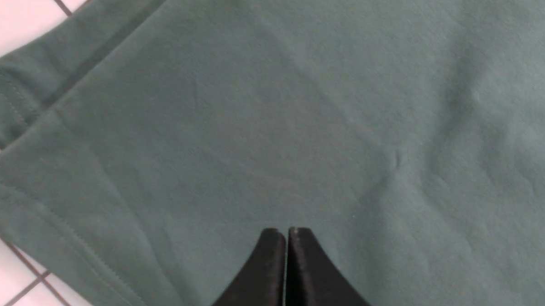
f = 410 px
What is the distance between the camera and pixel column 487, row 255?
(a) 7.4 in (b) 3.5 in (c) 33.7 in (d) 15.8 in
(a)
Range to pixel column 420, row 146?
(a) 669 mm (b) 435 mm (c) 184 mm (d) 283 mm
(c)
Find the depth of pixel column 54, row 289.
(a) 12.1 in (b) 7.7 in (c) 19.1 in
(b)
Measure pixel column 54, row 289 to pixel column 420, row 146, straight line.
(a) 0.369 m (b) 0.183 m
(b)
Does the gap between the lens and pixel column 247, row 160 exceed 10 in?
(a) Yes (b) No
(b)
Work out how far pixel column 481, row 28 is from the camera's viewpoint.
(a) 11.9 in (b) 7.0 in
(b)
